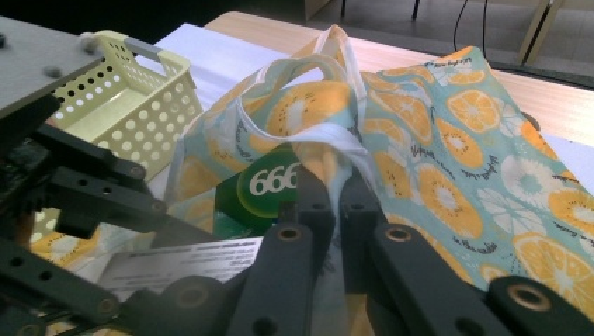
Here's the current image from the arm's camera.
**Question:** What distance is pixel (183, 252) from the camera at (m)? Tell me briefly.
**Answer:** Pixel (183, 252) lies at roughly 0.146m from the camera.

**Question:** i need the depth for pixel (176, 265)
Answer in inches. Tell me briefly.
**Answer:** Seen from the camera, pixel (176, 265) lies at a depth of 5.6in.

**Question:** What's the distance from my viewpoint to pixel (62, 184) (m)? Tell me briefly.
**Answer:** The depth of pixel (62, 184) is 0.133m.

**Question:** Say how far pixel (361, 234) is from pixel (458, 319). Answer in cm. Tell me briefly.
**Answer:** A string stretched from pixel (361, 234) to pixel (458, 319) would measure 3.3cm.

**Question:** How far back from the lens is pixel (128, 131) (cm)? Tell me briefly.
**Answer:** Pixel (128, 131) is at a depth of 28.6cm.

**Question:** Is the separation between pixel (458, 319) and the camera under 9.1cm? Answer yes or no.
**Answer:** Yes.

